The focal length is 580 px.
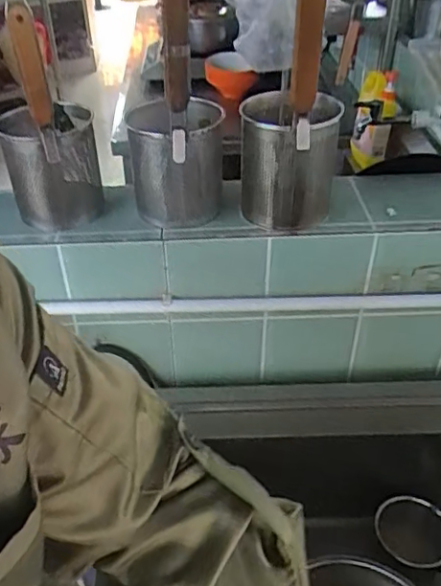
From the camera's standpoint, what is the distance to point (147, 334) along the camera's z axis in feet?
2.991

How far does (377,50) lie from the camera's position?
1.304 meters

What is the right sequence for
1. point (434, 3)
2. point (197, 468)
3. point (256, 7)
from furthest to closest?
point (256, 7), point (434, 3), point (197, 468)

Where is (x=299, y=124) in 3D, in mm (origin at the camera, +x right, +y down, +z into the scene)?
(92, -197, 692)

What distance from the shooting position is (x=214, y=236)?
0.807m

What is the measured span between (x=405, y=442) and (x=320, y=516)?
234 millimetres

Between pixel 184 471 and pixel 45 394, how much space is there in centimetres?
10.9

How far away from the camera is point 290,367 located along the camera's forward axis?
0.955 meters

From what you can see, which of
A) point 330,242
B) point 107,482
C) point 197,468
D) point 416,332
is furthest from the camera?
point 416,332

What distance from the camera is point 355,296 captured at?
859mm

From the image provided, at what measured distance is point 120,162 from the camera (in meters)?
1.652

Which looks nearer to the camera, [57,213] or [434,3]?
[57,213]

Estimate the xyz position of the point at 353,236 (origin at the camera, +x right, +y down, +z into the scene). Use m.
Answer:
(0.181, -0.077, 0.805)

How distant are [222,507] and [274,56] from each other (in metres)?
1.228

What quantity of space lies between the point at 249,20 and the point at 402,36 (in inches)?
14.98

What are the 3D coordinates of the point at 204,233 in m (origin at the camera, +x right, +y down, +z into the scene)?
(-0.023, -0.084, 0.814)

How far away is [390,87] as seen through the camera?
1.195m

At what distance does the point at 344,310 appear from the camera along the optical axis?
2.887 feet

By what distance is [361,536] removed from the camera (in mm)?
1013

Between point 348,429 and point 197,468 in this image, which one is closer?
point 197,468

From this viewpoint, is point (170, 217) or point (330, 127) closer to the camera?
point (330, 127)

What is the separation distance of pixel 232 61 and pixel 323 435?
1.091 metres
